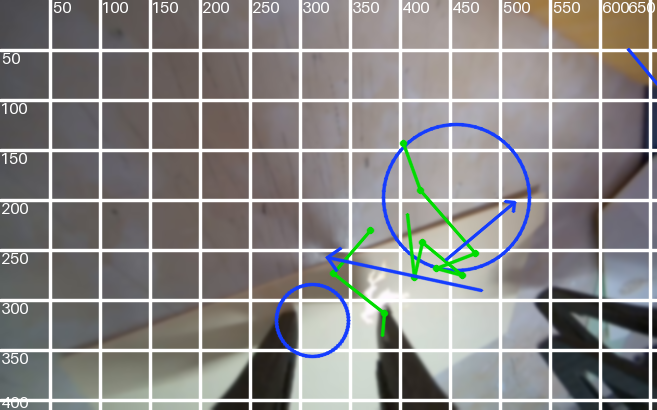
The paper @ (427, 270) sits 5.9 centimetres from the gripper's fingertips.
